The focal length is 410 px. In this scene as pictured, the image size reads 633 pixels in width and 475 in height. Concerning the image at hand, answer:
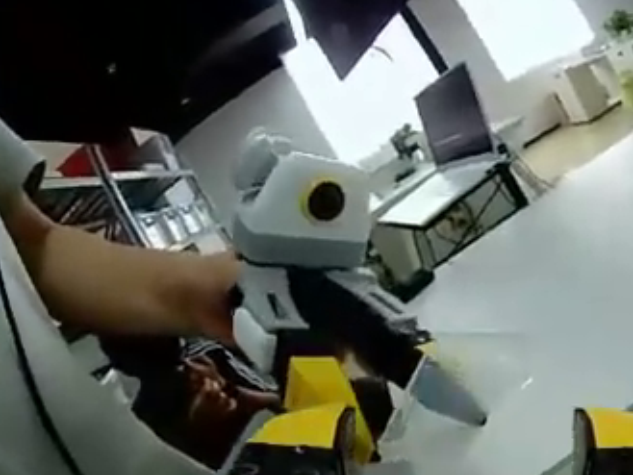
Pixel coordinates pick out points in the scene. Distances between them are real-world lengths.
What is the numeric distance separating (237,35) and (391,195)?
8.704ft

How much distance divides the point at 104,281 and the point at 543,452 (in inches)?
15.28

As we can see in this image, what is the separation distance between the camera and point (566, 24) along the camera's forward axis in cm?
369.7

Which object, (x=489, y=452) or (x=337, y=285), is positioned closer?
(x=337, y=285)

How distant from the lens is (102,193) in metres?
2.248

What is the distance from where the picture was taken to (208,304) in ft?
0.902

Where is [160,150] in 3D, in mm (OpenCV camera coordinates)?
(-1425, -725, 3375)

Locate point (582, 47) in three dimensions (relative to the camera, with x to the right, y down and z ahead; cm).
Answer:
(300.0, -235.3, 370.3)

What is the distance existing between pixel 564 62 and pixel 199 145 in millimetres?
4456

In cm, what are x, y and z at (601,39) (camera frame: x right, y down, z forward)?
(324.0, -248.0, 358.5)

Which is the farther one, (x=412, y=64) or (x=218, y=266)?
(x=412, y=64)

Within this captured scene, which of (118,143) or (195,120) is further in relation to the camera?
(195,120)

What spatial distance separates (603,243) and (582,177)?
0.328 metres

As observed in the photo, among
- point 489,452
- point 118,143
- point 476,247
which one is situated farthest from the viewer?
point 118,143

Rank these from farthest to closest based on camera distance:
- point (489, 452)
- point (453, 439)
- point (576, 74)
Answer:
point (576, 74) → point (453, 439) → point (489, 452)

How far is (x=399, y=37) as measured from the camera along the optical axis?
13.034ft

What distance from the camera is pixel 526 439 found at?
0.972 ft

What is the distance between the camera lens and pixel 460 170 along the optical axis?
0.982m

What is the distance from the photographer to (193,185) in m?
3.981

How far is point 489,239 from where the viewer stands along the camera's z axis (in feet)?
2.545

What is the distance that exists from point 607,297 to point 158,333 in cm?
46.4

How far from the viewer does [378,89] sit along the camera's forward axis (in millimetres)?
4118

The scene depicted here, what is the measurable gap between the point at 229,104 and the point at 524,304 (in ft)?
14.929
